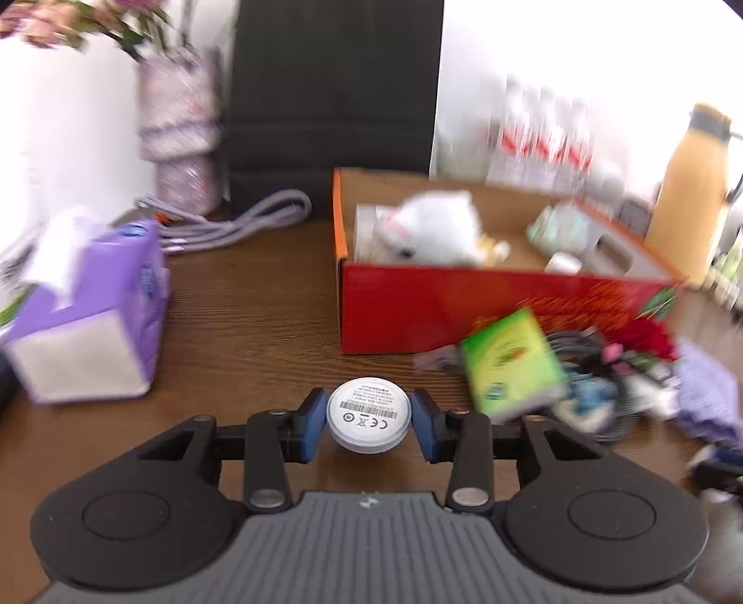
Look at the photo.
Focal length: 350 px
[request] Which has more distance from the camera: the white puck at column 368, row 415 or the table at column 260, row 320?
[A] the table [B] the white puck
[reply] [A]
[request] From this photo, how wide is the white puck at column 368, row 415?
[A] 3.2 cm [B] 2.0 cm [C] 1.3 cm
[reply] [A]
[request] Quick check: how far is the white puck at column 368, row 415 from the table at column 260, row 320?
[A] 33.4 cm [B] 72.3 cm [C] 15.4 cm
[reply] [C]
